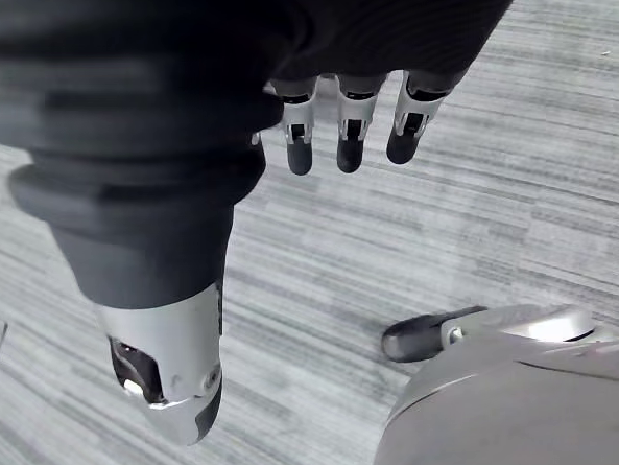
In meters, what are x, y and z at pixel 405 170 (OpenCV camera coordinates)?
(0.186, -0.119, 0.619)

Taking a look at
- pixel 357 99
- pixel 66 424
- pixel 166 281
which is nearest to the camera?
pixel 166 281

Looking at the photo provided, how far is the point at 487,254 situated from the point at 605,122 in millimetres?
312

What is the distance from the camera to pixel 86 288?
6.6cm

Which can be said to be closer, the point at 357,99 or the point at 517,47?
the point at 357,99

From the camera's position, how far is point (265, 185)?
0.683 metres

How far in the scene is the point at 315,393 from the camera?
1.884ft

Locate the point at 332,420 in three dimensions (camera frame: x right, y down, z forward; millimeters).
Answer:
(41, 338, 559)

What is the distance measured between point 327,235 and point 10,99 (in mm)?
583

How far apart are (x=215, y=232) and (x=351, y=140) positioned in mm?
136

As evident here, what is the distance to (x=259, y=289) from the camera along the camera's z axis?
634 millimetres

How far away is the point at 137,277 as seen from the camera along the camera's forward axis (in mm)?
62

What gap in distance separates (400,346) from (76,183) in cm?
56.3

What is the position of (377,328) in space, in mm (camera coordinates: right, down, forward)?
(125, 177, 577)

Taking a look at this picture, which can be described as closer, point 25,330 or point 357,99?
point 357,99

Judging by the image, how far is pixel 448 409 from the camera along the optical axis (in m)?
0.171

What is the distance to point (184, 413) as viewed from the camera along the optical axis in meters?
0.082

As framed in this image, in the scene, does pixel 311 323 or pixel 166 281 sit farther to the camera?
pixel 311 323

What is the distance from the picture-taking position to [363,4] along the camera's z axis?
0.213 feet

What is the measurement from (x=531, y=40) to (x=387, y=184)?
39.1 centimetres

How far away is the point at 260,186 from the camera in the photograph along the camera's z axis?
680 millimetres

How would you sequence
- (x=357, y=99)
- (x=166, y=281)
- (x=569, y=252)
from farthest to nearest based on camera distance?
(x=569, y=252), (x=357, y=99), (x=166, y=281)

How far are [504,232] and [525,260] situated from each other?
2.28 inches
